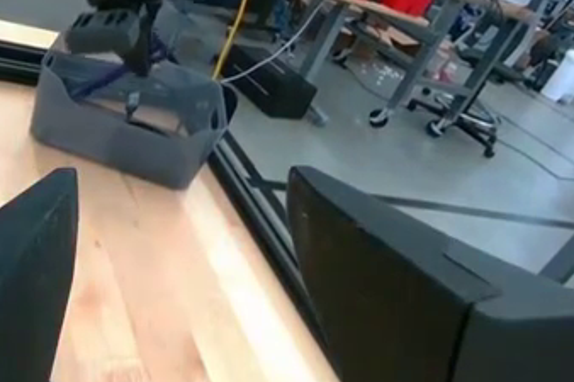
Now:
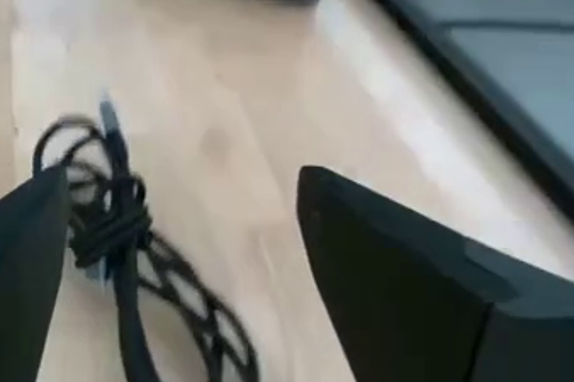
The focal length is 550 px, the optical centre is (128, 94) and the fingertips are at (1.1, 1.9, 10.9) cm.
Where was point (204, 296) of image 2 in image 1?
out of view
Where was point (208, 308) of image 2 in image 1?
out of view
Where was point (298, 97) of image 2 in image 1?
[158, 266]
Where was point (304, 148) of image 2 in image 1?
[157, 309]
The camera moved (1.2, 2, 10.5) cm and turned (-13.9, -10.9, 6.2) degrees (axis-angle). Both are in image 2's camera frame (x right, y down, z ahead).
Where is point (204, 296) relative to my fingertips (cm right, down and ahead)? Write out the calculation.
In image 1: out of view, so can't triangulate
Estimated depth: about 21.8 cm
Right of the camera = (x - centre x) * depth / focal length = (204 - 128) * 21.8 / 550 = 3.0 cm
Down from the camera = (y - centre y) * depth / focal length = (296 - 94) * 21.8 / 550 = 8.0 cm
Offset = (right, down, depth) - fingertips = (3.0, 8.0, 21.8) - (1.1, 1.9, 10.9) = (1.9, 6.1, 10.9) cm
Is that point where the fingertips would close? no
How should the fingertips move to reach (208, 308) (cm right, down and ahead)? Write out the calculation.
In image 1: out of view, so can't triangulate
Estimated depth: about 21.7 cm
Right of the camera = (x - centre x) * depth / focal length = (208 - 128) * 21.7 / 550 = 3.2 cm
Down from the camera = (y - centre y) * depth / focal length = (308 - 94) * 21.7 / 550 = 8.4 cm
Offset = (right, down, depth) - fingertips = (3.2, 8.4, 21.7) - (1.1, 1.9, 10.9) = (2.1, 6.5, 10.8) cm
Is that point where the fingertips would close? no
